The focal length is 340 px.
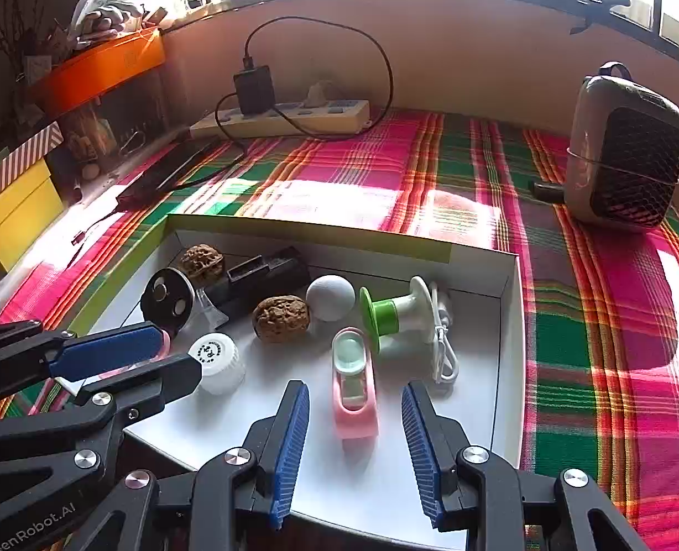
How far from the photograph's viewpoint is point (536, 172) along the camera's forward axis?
0.310 m

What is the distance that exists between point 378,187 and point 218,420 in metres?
0.227

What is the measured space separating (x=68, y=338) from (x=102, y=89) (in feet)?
1.532

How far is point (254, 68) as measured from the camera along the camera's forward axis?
15.59 inches

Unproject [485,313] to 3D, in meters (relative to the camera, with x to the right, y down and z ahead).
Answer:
(0.083, 0.021, 0.182)

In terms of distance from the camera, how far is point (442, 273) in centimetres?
19.1

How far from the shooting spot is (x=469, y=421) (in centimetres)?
13.9

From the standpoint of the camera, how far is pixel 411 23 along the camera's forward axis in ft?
1.214

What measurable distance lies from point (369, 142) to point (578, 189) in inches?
9.17

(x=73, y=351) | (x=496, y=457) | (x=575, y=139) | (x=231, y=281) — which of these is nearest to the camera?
(x=496, y=457)

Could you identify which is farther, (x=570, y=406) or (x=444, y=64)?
(x=444, y=64)

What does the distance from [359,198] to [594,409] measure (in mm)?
231

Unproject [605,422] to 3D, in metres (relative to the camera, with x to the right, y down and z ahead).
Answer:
(0.138, 0.073, 0.123)

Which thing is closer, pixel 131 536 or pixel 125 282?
pixel 131 536

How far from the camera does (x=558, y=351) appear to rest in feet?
0.526

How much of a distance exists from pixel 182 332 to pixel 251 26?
498mm

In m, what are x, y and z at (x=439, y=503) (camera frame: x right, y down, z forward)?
(0.022, 0.051, 0.062)

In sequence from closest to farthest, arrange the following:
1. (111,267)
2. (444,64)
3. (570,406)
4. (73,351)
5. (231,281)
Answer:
(73,351) → (570,406) → (231,281) → (111,267) → (444,64)

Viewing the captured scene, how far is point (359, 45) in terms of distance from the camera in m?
0.415

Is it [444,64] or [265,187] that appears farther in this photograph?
[444,64]

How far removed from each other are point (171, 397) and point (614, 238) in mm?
339

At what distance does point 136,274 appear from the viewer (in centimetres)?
21.3

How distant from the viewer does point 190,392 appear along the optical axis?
0.128 m
